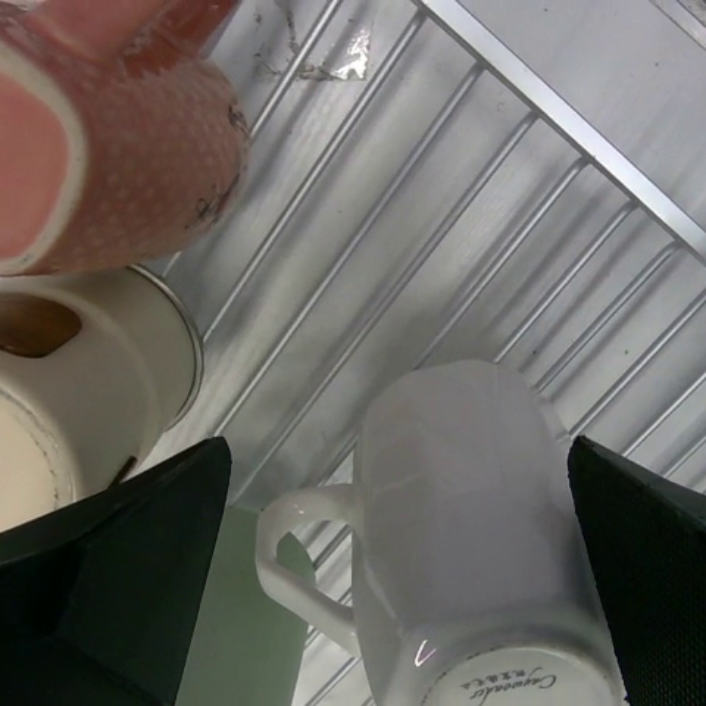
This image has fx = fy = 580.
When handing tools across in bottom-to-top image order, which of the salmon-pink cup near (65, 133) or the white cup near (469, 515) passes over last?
The salmon-pink cup.
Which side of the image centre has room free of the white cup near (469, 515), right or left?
Left.
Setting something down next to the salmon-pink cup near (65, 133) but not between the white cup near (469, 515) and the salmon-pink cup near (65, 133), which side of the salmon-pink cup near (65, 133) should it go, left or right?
Left.
